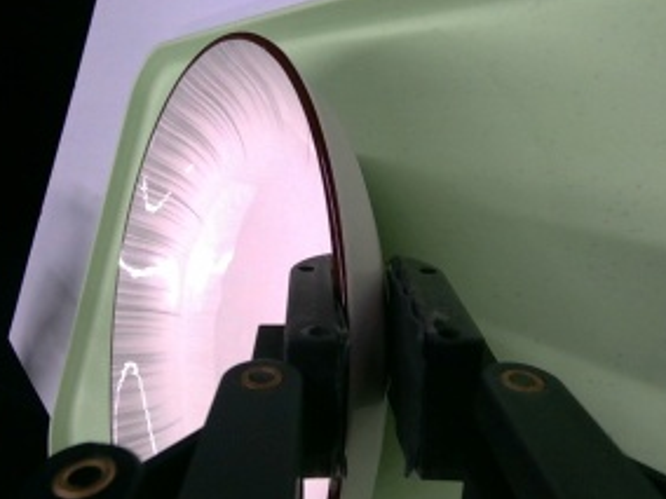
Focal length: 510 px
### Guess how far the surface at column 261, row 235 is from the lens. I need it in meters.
~0.184 m

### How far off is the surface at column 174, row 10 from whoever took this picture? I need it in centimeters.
~31.8 cm

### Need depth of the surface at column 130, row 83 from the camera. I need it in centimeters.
~36.2 cm

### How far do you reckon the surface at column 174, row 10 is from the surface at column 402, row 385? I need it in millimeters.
~313 mm

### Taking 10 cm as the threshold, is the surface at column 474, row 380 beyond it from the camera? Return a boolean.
false

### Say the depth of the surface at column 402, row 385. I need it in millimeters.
~82 mm

